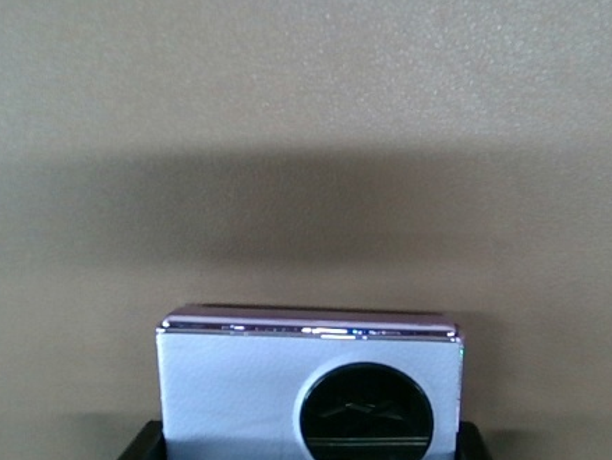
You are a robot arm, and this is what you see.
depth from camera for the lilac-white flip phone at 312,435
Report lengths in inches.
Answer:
It's 5.1 inches away.
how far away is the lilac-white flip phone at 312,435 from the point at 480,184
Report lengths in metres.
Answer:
It comes to 0.073 metres.
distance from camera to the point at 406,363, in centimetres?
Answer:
Maybe 12.3 centimetres.
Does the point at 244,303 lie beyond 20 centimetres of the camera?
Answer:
No
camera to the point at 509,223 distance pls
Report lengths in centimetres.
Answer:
I'd estimate 13.0 centimetres.
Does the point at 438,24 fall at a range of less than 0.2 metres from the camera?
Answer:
Yes
